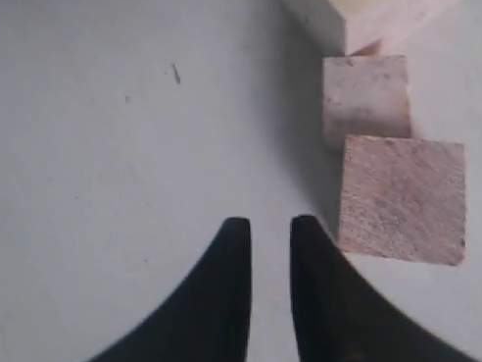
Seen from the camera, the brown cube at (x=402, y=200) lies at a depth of 197 millimetres.
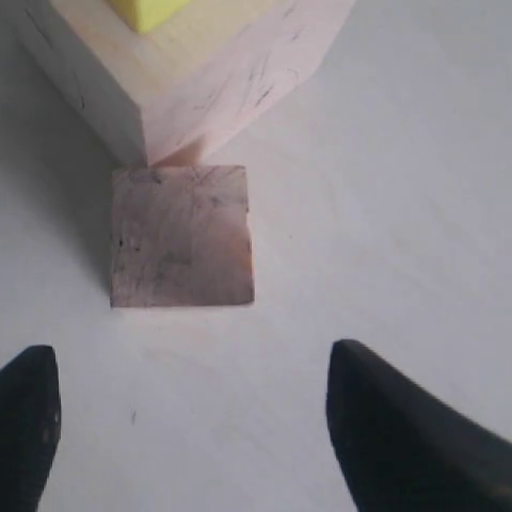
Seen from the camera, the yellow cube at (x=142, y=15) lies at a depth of 104 millimetres.
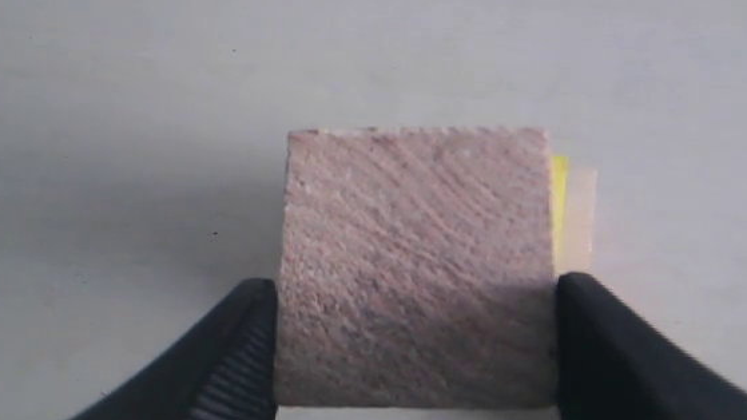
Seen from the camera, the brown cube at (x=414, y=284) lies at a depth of 121 millimetres.
